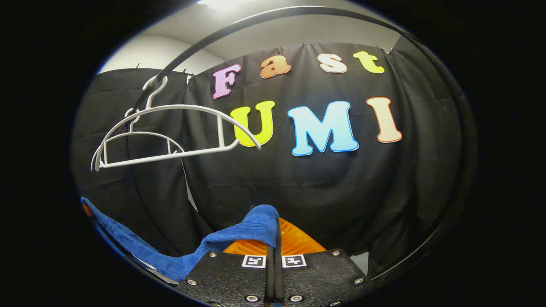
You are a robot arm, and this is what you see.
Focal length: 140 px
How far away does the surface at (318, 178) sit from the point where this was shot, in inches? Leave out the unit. 26.0
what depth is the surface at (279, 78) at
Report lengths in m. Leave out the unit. 0.773
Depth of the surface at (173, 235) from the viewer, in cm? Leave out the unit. 64.7
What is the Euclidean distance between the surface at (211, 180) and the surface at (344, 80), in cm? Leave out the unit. 113.4
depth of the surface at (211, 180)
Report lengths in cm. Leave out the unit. 86.4
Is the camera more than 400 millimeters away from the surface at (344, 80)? yes
